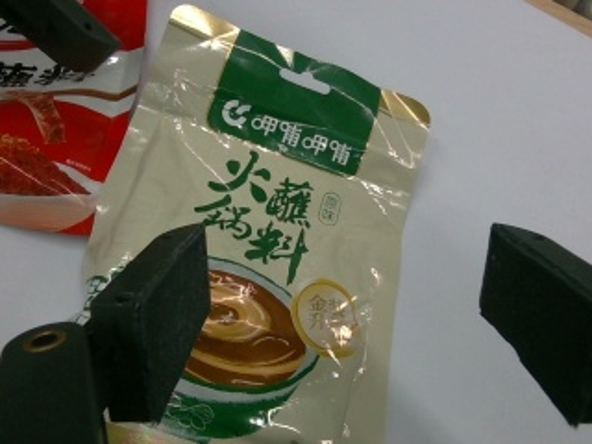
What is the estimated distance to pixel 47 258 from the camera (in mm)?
157

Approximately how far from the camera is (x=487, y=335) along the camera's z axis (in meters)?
0.158

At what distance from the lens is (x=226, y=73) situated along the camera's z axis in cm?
18.2

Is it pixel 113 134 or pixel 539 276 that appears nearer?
pixel 539 276

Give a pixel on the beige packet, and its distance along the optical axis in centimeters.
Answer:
(282, 204), 17.2 centimeters

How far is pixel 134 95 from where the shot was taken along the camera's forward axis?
199mm

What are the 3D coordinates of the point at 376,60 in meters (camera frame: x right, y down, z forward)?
(0.053, -0.106, 0.261)

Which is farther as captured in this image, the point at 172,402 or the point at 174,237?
the point at 172,402

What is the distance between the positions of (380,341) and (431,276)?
40mm

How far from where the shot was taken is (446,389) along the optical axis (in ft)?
0.474

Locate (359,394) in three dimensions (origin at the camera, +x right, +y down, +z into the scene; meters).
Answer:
(0.022, 0.060, 0.137)

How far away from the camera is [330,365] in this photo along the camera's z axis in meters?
0.137

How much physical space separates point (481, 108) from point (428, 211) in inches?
3.88

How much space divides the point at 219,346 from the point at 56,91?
143mm

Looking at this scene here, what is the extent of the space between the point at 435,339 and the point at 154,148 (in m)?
0.137

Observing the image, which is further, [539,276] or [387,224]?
[387,224]

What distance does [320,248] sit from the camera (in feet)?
0.540

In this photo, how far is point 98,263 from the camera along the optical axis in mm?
138
